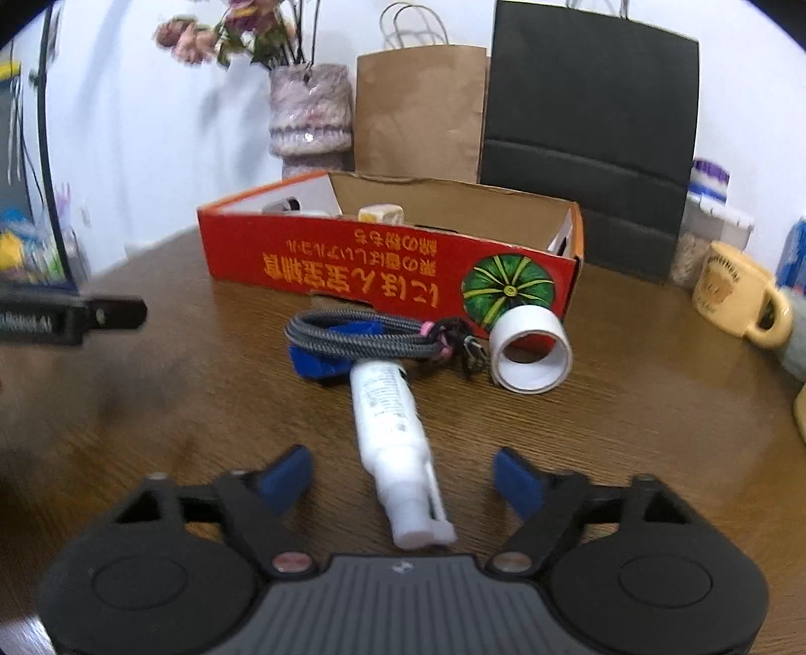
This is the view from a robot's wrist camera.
(1) How far is the white tape roll at (531, 349) away from the blue cap at (315, 363)? In centimetres, please.
Solution: 13 cm.
(2) What width must the gripper clear to close on the white spray bottle? In centimetres, please.
Solution: 3 cm.
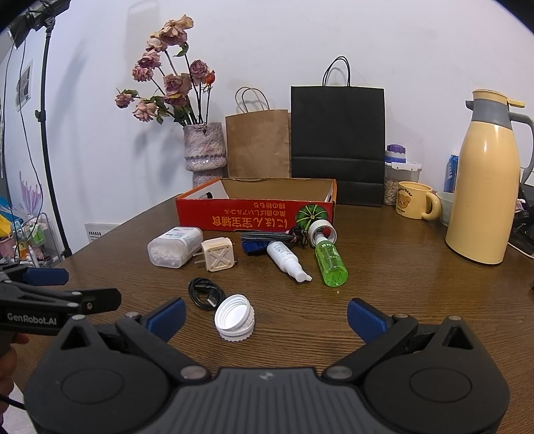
(3) How far is the white cap at (235, 317) away from the green bottle at (330, 264)? In centimetres, please.
Solution: 14 cm.
(4) What width must the gripper clear to close on the white cap? In centimetres, please.
Solution: 4 cm.
